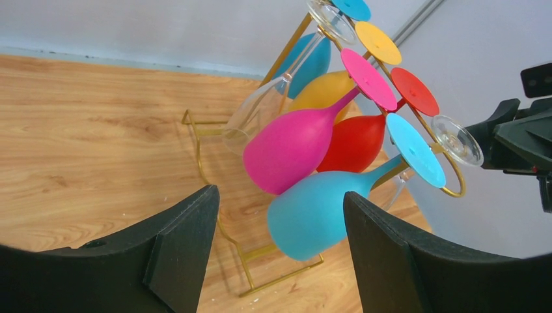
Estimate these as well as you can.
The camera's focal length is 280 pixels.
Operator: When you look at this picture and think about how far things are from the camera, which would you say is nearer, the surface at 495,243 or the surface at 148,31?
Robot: The surface at 148,31 is nearer.
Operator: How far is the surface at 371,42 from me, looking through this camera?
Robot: Its depth is about 34.6cm.
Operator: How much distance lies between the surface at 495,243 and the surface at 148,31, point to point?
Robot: Around 96.9cm, point to point.
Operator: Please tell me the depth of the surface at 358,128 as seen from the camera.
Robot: Approximately 37.7cm.
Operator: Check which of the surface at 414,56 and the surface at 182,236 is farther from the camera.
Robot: I think the surface at 414,56.
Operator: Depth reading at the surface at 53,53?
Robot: About 50.5cm.
